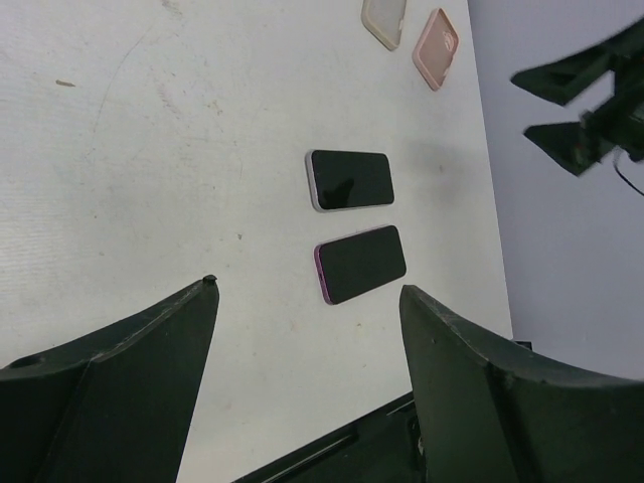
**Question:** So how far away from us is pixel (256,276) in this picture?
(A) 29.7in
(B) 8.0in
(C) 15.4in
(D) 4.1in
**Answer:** (C)

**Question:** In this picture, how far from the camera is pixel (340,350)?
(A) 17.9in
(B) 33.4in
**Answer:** (A)

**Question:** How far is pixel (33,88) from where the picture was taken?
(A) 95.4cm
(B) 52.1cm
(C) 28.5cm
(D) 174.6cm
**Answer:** (C)

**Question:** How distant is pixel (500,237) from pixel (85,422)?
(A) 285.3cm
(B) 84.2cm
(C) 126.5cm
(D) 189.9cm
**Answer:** (B)

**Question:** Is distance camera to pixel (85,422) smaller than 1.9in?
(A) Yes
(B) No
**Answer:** (B)

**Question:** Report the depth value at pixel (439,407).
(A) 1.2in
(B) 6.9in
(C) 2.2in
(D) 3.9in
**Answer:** (D)

